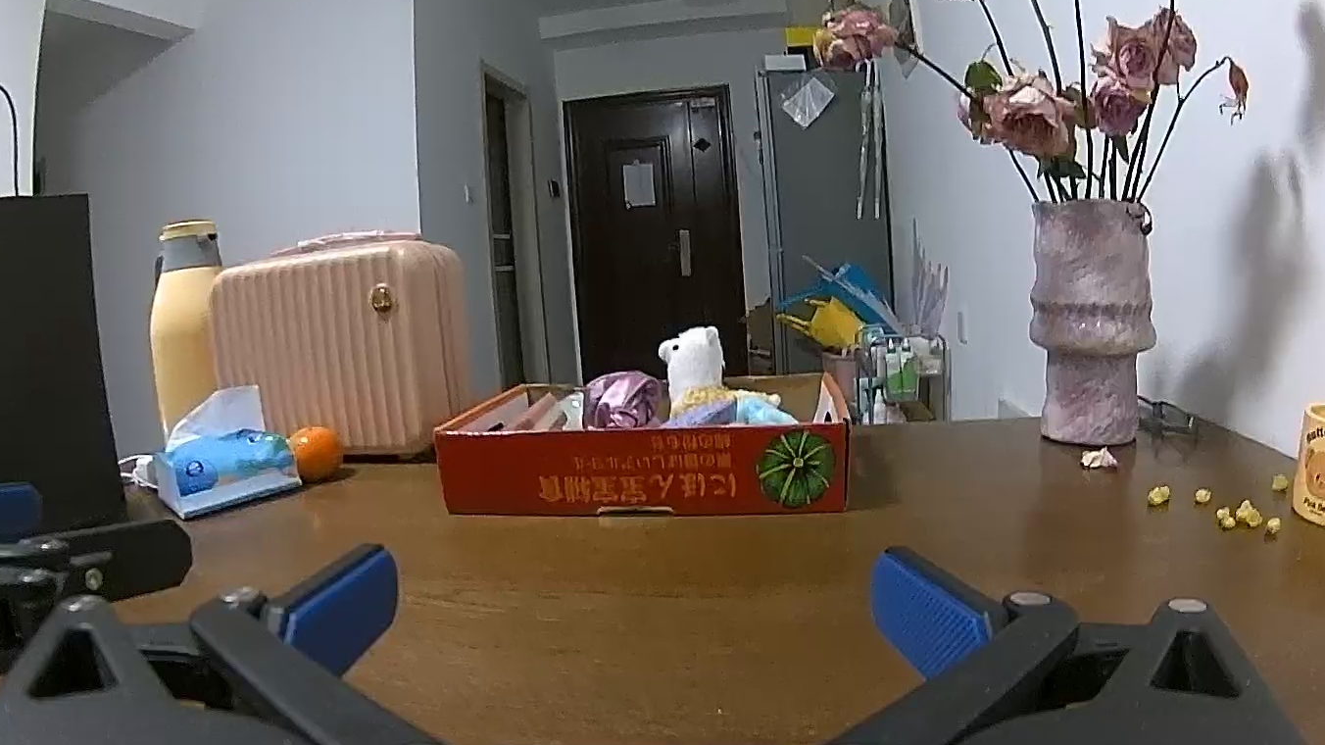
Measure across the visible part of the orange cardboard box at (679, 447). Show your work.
True size ≈ 32.5 cm
Edge pixels: (436, 453), (849, 443)
Apparent size = √((849 - 436)² + (453 - 443)²) = 413 px
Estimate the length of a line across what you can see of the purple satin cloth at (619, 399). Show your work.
True size ≈ 6.5 cm
Edge pixels: (585, 399), (660, 399)
Apparent size = 660 - 585 = 75 px
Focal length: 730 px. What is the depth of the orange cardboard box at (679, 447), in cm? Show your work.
Distance from the camera = focal length · true size / apparent size = 730 · 32.5 / 413 = 57.4 cm
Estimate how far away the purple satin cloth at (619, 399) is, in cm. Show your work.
Distance from the camera = focal length · true size / apparent size = 730 · 6.5 / 75 = 63.3 cm
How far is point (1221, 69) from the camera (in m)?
0.549
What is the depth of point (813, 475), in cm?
52.8
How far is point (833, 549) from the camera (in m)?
0.466
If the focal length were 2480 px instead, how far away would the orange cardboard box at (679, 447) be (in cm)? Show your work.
Distance from the camera = focal length · true size / apparent size = 2480 · 32.5 / 413 = 195.2 cm
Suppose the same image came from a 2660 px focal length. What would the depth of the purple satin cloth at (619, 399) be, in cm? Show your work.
Distance from the camera = focal length · true size / apparent size = 2660 · 6.5 / 75 = 230.5 cm
